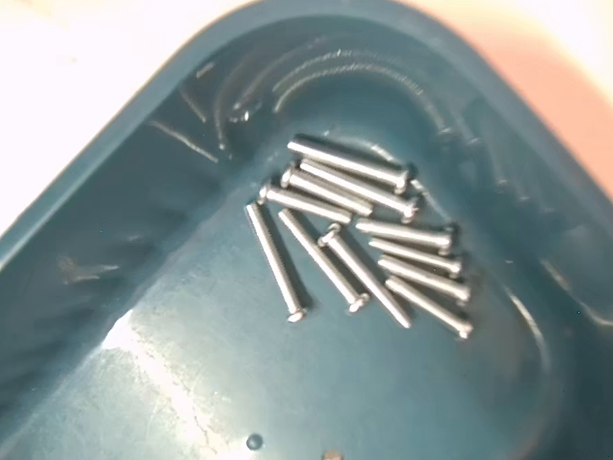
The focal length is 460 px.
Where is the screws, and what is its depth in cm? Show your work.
Pixel: (367, 226)
Edges: (358, 218), (452, 242)
Size in pixels = √((452 − 358)² + (242 − 218)²) = 97 px
Real size ≈ 3.4 cm
Distance = focal length × real size ÷ size in pixels = 460 × 3.4 ÷ 97 = 16.1 cm
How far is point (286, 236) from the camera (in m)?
0.167
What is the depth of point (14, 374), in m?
0.152
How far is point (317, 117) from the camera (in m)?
0.158
